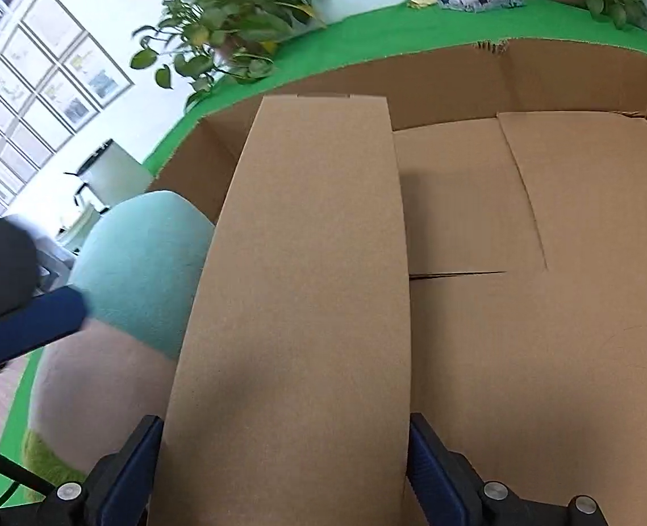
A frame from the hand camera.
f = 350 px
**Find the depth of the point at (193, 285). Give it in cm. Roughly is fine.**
14 centimeters.

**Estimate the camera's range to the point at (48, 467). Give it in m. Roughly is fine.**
0.09 meters.

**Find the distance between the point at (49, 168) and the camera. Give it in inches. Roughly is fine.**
65 inches.

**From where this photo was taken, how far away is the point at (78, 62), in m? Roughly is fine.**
1.09 meters.

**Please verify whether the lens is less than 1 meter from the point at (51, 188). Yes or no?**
No.

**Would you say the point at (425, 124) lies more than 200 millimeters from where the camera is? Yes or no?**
Yes.

